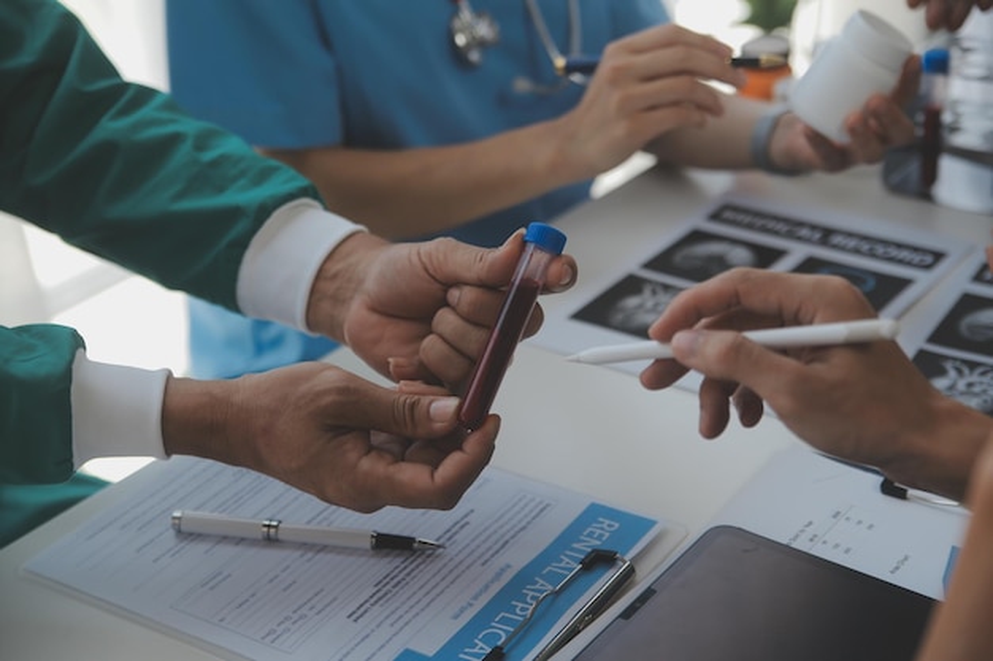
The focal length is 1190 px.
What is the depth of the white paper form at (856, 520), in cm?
80.9
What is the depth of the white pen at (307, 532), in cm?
81.3
